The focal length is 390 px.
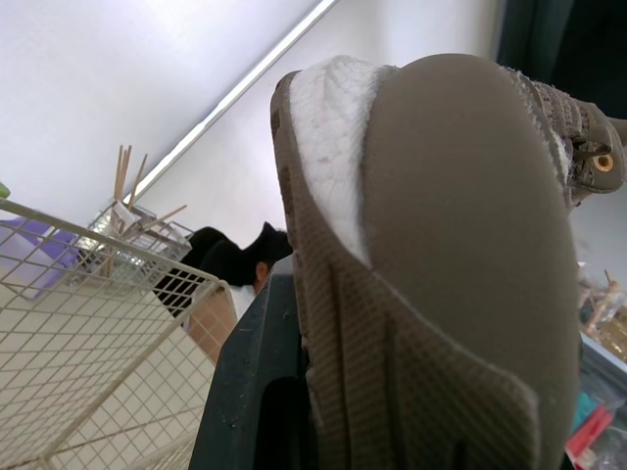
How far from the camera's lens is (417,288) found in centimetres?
6.2

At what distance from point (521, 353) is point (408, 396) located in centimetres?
1.9

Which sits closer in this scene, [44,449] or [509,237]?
[509,237]

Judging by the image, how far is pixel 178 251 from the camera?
729 millimetres

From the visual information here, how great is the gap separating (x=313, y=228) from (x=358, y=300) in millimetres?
15

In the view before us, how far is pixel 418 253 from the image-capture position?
0.211 ft

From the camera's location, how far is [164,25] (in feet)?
2.690

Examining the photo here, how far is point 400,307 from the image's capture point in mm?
61

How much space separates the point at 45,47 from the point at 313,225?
0.831m

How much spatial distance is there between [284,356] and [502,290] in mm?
39

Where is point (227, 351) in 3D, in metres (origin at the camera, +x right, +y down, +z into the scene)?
(-0.016, 0.022, 0.071)

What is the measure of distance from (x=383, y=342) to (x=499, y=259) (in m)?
0.024

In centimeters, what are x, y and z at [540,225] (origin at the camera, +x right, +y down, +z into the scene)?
(3.9, -0.2, 6.7)

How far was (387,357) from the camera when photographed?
0.204ft

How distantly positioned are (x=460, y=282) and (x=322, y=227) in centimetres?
2.5

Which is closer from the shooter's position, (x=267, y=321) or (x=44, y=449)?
(x=267, y=321)

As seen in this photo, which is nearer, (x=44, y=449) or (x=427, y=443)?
(x=427, y=443)

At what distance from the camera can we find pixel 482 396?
0.056m

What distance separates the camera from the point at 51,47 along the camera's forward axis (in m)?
0.677

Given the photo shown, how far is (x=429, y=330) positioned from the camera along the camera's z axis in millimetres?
59

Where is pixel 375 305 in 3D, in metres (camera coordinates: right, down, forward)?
(0.010, 0.011, 0.063)
